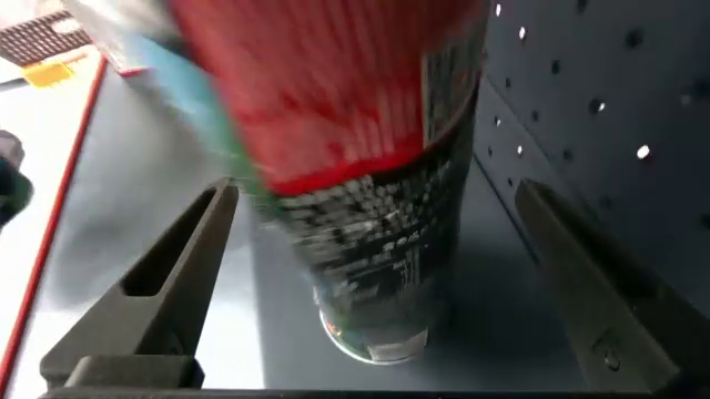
(1) Which lies at a shorter distance from the camera: the spot at pixel (365, 378) or the spot at pixel (590, 327)?
a. the spot at pixel (365, 378) b. the spot at pixel (590, 327)
Solution: b.
(2) Which lies at a shorter distance from the camera: the spot at pixel (159, 268) or the spot at pixel (496, 198)?
a. the spot at pixel (159, 268) b. the spot at pixel (496, 198)
Solution: a.
(3) distance camera the spot at pixel (300, 350)
a. 7.7 inches b. 2.0 inches c. 4.0 inches d. 1.1 inches
Solution: a.
(4) The spot at pixel (487, 277) is how far from the camera?
a. 8.2 inches b. 1.8 inches c. 3.8 inches
Solution: a.
(5) What's the camera depth reading for the spot at pixel (267, 309)?
a. 5.3 inches b. 8.3 inches
Solution: b.
